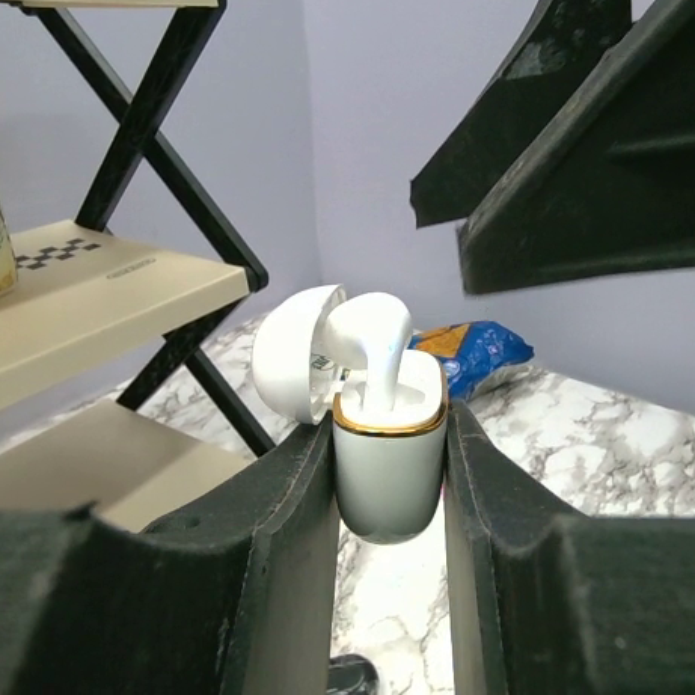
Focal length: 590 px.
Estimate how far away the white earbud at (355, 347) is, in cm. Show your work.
Actual span ≈ 1.6 cm
Opposite edges: (322, 339), (400, 358)
Span in the image = √((400 - 322)² + (358 - 339)²) = 80 px
Distance from the camera = focal length × actual span / span in the image = 590 × 1.6 / 80 = 11.8 cm
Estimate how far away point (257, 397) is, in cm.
72.1
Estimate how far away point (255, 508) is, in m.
0.08
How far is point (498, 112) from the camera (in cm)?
18.2
